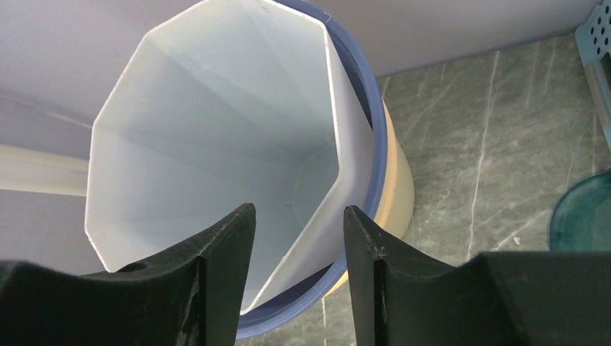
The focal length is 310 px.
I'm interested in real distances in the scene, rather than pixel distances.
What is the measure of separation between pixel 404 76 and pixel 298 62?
0.259m

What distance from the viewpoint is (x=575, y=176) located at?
36.3 cm

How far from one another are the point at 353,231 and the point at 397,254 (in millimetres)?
27

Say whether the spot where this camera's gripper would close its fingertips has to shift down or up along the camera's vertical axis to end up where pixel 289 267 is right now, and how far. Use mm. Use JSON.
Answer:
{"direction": "down", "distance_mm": 33}

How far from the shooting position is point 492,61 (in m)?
0.424

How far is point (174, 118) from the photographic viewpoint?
0.971ft

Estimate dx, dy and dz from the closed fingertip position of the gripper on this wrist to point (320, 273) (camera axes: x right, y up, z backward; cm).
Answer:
(1.2, -4.2, -3.8)

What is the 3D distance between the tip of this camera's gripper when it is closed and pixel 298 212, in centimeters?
35.7

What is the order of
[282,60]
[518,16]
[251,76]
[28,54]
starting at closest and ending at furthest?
1. [282,60]
2. [251,76]
3. [518,16]
4. [28,54]

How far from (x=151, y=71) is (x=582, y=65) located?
0.485m

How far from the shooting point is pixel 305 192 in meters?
0.505

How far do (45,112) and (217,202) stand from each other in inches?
20.48

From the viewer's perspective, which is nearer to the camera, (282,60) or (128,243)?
(128,243)

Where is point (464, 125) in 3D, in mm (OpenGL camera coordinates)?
(210, 64, -425)

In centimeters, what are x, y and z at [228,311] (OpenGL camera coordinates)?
(-2.7, -4.5, -10.1)

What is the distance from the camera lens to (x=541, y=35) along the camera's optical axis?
1.332 ft

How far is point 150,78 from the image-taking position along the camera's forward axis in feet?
0.860

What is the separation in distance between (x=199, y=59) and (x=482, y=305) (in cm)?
28.9

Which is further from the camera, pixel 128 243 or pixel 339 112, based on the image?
pixel 128 243

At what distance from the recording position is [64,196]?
0.633 meters

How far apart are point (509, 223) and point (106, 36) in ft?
1.859

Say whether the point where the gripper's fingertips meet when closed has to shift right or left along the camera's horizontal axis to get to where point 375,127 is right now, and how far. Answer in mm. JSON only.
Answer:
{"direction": "right", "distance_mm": 43}

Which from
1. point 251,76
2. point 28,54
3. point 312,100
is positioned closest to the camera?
point 251,76

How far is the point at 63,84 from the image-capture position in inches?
20.42

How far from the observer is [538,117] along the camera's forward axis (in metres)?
0.390

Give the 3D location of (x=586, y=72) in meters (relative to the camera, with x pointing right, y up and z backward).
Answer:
(0.332, 0.119, -0.373)

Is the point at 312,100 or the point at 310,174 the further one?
the point at 310,174
